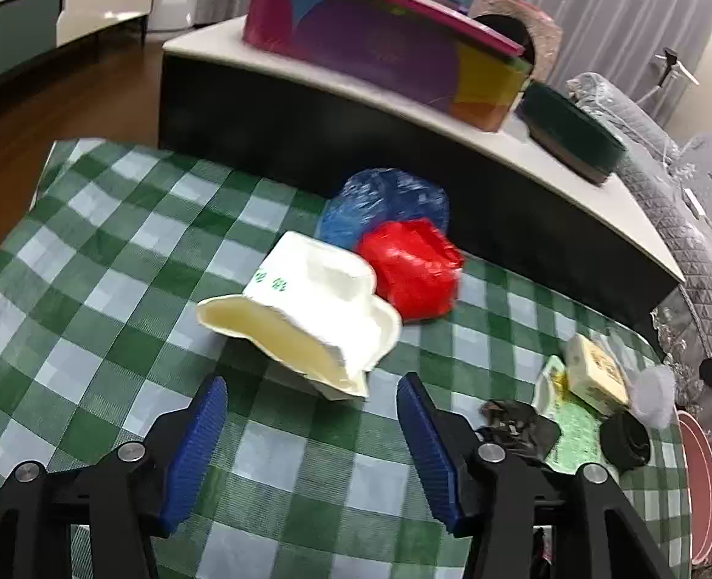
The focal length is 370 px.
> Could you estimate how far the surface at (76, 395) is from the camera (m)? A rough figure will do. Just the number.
0.15
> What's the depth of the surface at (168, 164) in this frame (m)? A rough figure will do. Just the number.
0.27
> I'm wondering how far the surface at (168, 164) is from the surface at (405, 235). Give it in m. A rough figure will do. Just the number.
0.20
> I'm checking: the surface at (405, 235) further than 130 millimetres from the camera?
Yes
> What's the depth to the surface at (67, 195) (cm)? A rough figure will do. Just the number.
20
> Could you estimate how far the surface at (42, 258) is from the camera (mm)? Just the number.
174
